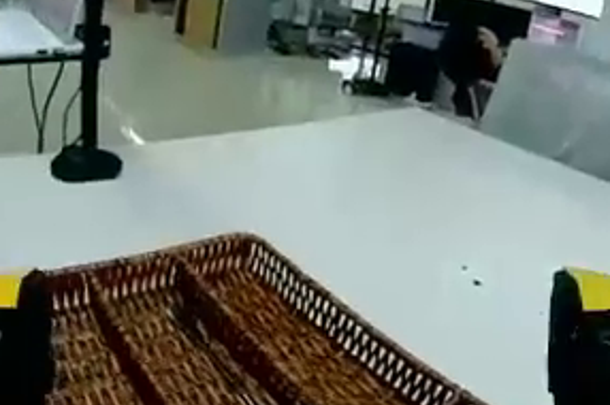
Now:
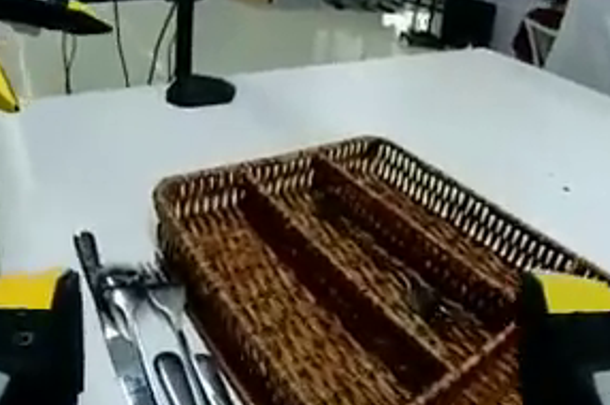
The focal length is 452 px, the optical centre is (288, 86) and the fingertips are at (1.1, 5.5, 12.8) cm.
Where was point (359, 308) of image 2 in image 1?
out of view
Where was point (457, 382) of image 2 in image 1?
out of view
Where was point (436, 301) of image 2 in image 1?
out of view
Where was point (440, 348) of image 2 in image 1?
out of view
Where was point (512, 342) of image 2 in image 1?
out of view
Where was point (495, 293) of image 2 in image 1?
out of view
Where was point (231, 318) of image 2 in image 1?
out of view
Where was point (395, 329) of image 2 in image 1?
out of view
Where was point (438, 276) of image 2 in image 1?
[291, 402]
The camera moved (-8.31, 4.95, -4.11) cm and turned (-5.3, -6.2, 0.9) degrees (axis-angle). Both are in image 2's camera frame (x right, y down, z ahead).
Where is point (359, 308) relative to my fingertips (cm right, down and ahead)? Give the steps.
Same point in image 1: out of view, so can't triangulate
Depth by eye ≈ 27.3 cm
Right of the camera ≈ 4.7 cm
Down from the camera ≈ 14.8 cm
From the fingertips = (right, down, depth) - fingertips = (4.7, 14.8, 27.3) - (1.1, 5.5, 12.8) = (3.6, 9.3, 14.5) cm
Between the fingers? no
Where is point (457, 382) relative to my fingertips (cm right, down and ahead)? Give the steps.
Same point in image 1: out of view, so can't triangulate
Depth by eye ≈ 20.5 cm
Right of the camera ≈ 9.7 cm
Down from the camera ≈ 17.0 cm
From the fingertips = (right, down, depth) - fingertips = (9.7, 17.0, 20.5) - (1.1, 5.5, 12.8) = (8.6, 11.5, 7.7) cm
Between the fingers? no
